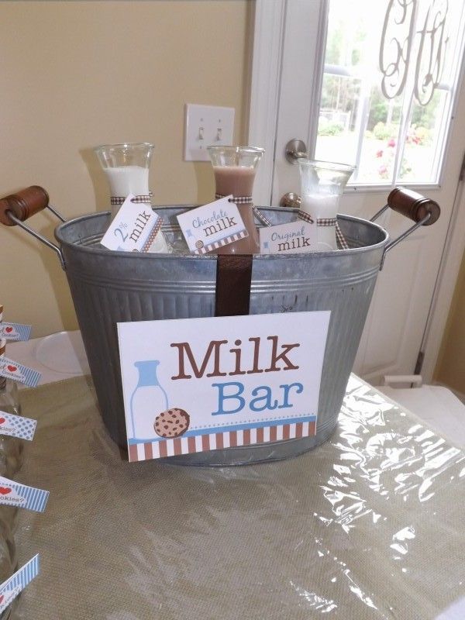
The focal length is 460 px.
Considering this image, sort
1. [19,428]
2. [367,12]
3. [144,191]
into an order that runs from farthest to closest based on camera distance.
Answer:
[367,12], [144,191], [19,428]

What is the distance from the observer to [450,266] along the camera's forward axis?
1751mm

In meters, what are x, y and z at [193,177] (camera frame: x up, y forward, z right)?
(0.29, 1.00, -0.09)

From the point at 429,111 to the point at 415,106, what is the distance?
0.26 ft

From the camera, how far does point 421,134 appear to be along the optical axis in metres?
1.50

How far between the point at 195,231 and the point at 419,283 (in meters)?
1.38

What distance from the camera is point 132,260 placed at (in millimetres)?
429

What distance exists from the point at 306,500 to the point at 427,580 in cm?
13

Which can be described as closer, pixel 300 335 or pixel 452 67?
pixel 300 335

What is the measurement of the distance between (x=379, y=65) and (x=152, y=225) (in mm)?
1119

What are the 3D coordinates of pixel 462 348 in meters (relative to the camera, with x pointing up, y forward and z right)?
(-0.16, 1.88, 0.94)

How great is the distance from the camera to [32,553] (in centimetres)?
41

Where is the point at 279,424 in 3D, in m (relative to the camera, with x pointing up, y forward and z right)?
(-0.13, 0.50, 0.05)

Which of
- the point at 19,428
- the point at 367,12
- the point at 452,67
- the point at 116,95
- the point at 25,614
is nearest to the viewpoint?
the point at 25,614

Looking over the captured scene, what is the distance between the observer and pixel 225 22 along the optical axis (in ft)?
3.07

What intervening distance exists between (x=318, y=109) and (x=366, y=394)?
2.56 feet

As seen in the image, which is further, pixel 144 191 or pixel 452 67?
pixel 452 67

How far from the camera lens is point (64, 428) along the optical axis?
593 millimetres

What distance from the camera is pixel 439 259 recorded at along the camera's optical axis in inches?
68.0

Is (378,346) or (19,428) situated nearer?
(19,428)

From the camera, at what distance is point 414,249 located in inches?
64.1

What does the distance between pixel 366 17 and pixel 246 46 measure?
48cm

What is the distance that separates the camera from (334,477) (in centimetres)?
53
